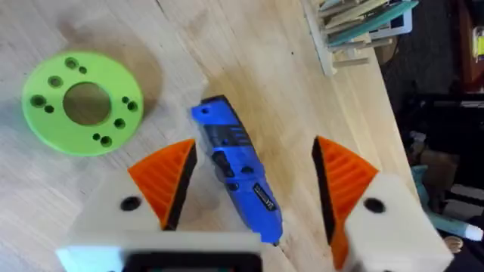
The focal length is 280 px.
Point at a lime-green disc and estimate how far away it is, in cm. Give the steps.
Position in the image: (74, 68)
Endpoints: (82, 52), (82, 155)
Apparent span = 155 - 52 = 103 px
Actual span ≈ 8.6 cm
Distance = focal length × actual span / apparent span = 280 × 8.6 / 103 = 23.4 cm
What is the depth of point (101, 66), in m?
0.24
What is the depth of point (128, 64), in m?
0.27
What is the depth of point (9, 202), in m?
0.22
